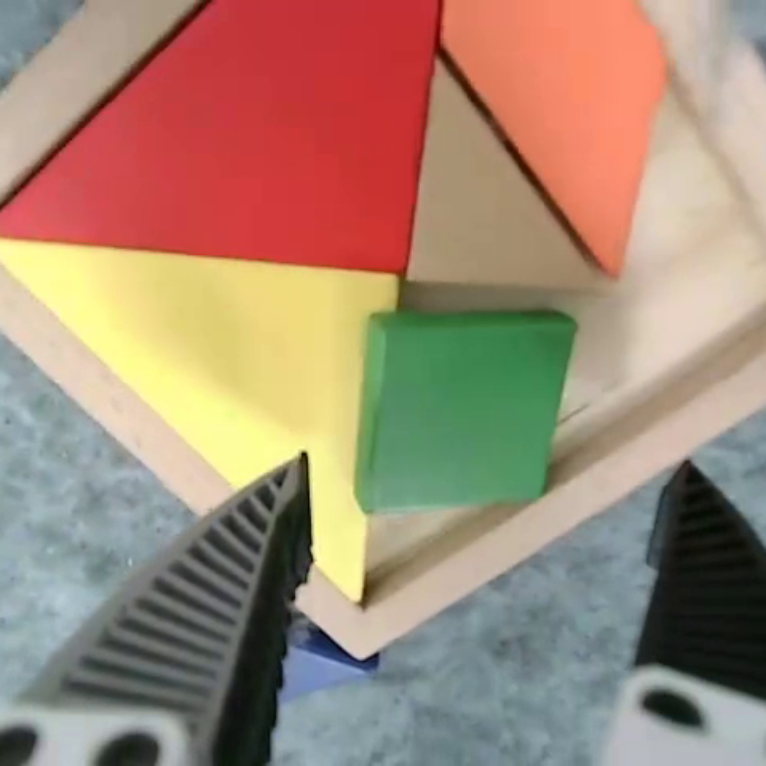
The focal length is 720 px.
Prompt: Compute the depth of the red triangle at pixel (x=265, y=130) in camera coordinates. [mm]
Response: 114 millimetres.

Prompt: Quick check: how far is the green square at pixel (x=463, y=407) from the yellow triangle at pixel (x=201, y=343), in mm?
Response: 48 millimetres.

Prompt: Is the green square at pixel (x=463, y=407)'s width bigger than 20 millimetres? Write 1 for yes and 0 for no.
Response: 1

